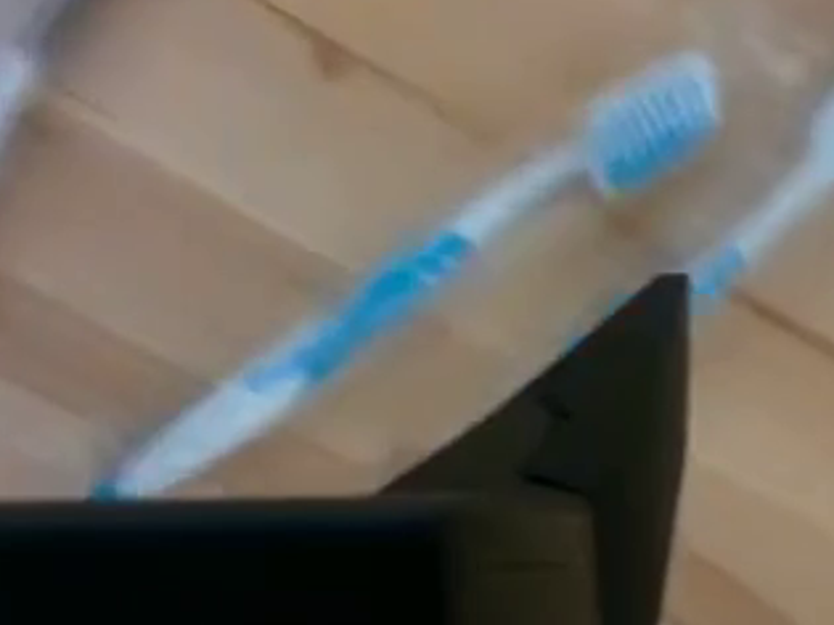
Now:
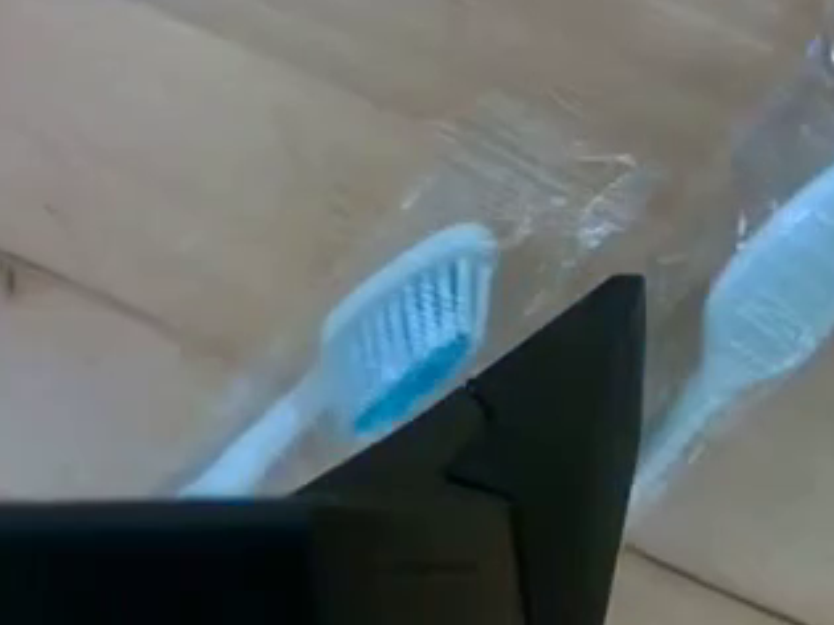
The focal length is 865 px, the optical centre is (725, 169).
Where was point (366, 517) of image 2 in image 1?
on the gripper
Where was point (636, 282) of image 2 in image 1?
on the gripper
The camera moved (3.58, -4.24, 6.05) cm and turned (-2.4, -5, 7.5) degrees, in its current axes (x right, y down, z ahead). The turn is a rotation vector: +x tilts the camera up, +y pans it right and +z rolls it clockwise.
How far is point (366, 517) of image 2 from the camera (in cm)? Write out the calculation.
In image 1: it moves with the camera, so can't triangulate
Estimated depth: about 3.7 cm
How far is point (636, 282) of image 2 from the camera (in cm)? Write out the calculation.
In image 1: it moves with the camera, so can't triangulate
Estimated depth: about 10.1 cm
